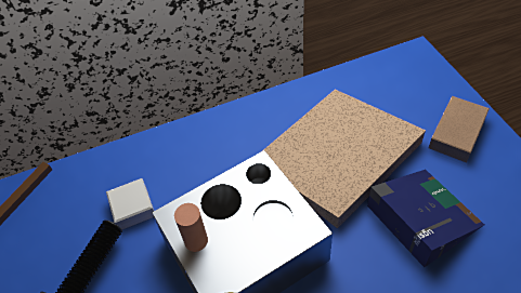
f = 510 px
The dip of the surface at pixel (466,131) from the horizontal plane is 0°.
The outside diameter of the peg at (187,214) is 1.8 cm.
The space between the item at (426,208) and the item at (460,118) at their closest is 2.4 cm.
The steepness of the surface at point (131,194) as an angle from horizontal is 0°.
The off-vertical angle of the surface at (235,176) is 90°.
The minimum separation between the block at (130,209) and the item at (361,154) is 10.2 cm.
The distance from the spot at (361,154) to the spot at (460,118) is 10.3 cm.
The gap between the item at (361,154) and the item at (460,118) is 0.7 cm.
